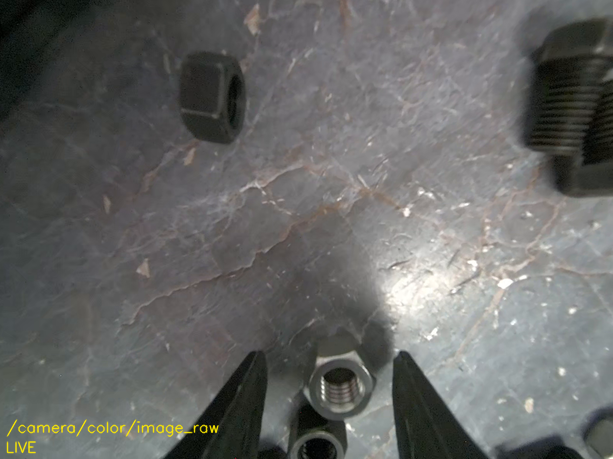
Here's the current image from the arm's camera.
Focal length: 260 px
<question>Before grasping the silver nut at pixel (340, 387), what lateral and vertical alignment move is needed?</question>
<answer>Move 0.006 m to the right and 0.008 m down to align with the silver nut at pixel (340, 387).</answer>
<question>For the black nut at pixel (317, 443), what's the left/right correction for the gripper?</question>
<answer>Maybe 0.002 m to the left.</answer>
